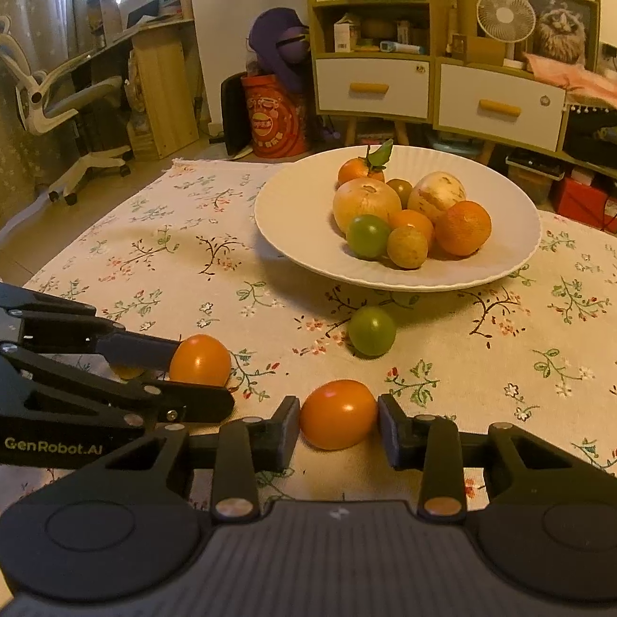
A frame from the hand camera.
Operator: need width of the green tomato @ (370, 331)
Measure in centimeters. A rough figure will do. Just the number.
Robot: 3
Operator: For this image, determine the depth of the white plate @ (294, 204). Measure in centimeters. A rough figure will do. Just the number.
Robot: 26
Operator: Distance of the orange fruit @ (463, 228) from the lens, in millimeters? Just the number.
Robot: 205
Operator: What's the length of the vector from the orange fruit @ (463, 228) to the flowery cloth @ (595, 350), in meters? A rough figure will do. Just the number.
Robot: 0.12
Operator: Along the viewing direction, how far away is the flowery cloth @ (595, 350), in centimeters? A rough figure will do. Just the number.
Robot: 18
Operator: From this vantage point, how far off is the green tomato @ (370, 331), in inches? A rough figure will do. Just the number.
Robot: 7
